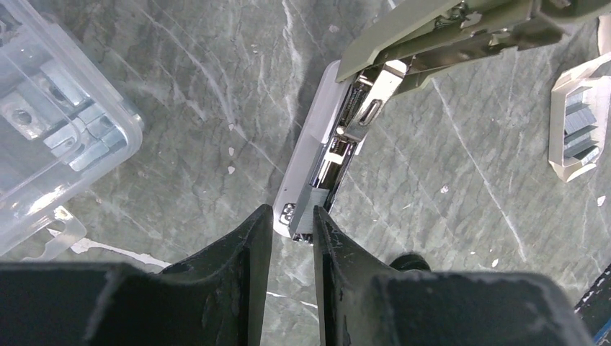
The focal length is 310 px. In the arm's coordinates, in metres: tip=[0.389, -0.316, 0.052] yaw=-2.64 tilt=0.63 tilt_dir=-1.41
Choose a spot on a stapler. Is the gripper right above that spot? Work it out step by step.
Stapler: pixel (434, 35)
Going straight down, the gripper lands at: (284, 196)
Gap right in the picture ≈ 0.040 m
Gap up in the picture ≈ 0.075 m
Picture right, in the arm's axes = (cos(yaw), sin(yaw)) = (cos(-2.64), sin(-2.64)) = (-0.877, -0.481)
Picture up, in the arm's axes = (-sin(yaw), cos(yaw)) = (0.481, -0.877)
Move = gap right × picture right + gap up × picture up = 0.040 × (-0.877, -0.481) + 0.075 × (0.481, -0.877) = (0.001, -0.085) m
Goal = tip + move = (0.389, -0.316) + (0.001, -0.085) = (0.390, -0.401) m
Length of the move = √(0.001² + (-0.085)²) = 0.085 m
Lined up (within 0.02 m)? 0.085 ≥ 0.02, so no
